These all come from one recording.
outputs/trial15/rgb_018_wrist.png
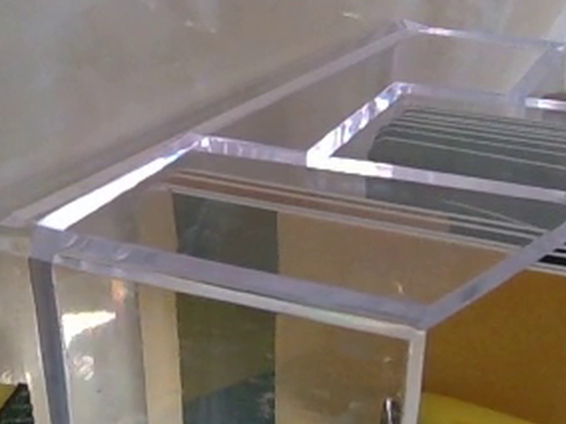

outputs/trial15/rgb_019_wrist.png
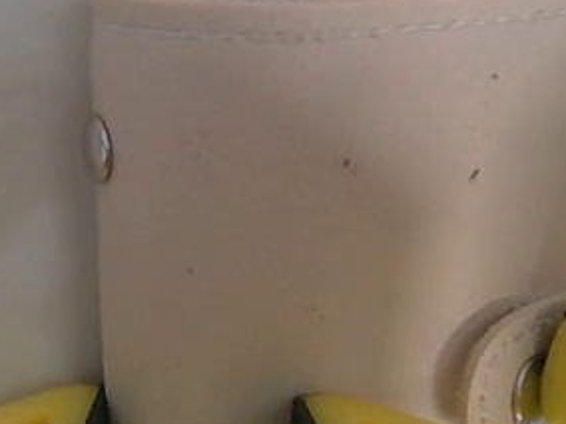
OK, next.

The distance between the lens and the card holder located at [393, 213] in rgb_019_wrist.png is 8 cm.
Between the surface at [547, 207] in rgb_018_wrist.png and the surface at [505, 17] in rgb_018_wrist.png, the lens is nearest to the surface at [547, 207] in rgb_018_wrist.png.
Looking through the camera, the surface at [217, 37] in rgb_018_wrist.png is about 11 cm away.
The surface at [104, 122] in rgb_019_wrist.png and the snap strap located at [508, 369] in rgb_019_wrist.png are 6 cm apart.
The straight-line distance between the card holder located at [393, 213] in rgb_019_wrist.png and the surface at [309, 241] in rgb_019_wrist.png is 1 cm.
